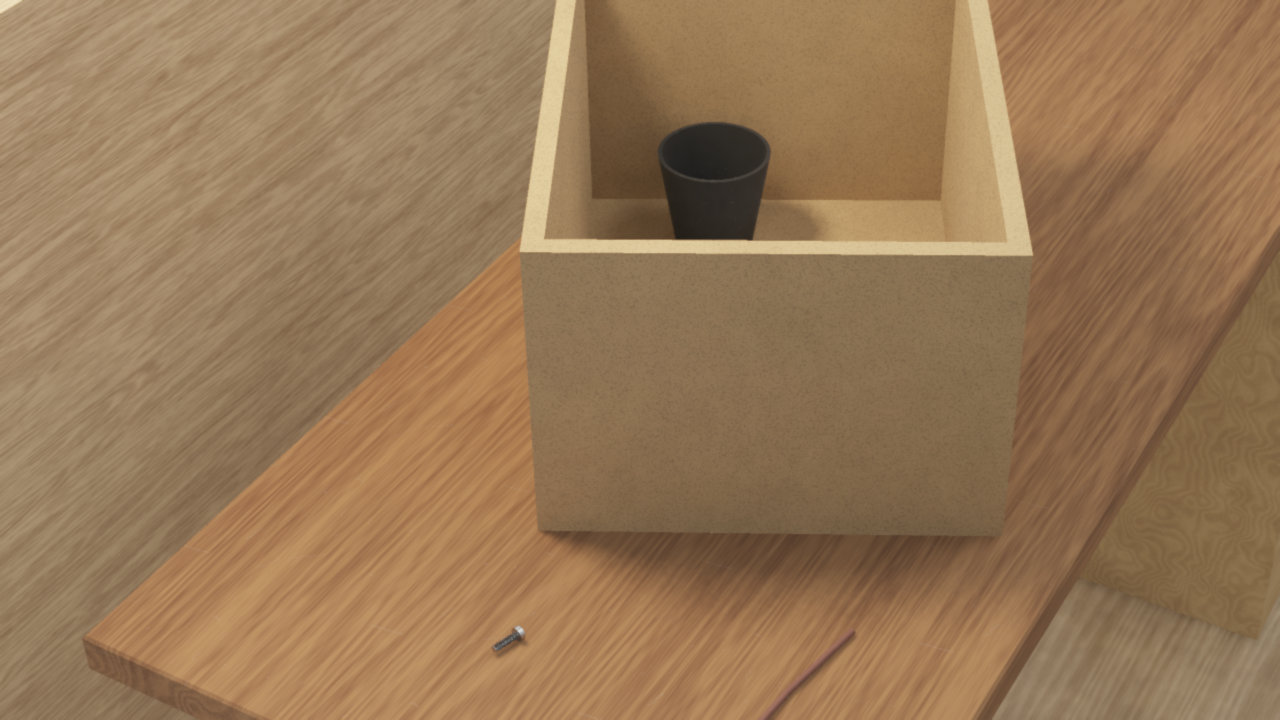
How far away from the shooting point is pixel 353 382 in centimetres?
193.5

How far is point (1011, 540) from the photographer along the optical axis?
1.405m

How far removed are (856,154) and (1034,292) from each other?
0.180m

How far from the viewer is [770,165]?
5.577ft

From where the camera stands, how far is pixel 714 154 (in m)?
1.673

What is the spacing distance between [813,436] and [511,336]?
0.309m

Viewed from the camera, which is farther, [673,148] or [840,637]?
[673,148]

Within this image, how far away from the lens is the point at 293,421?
1869 mm

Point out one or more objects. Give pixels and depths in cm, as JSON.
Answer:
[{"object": "bolt", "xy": [510, 638], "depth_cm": 133.4}]

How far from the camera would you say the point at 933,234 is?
5.501 ft

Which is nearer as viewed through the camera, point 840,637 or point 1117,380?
point 840,637

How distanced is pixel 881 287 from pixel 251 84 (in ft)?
1.995

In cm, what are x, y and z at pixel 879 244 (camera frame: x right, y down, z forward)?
(14.1, -6.8, 128.6)

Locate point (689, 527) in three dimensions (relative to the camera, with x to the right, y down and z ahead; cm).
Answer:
(3.2, 10.8, 141.5)

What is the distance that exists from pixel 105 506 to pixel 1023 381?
699 millimetres

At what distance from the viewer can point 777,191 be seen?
1.714m

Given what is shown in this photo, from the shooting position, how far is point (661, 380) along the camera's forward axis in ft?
4.403
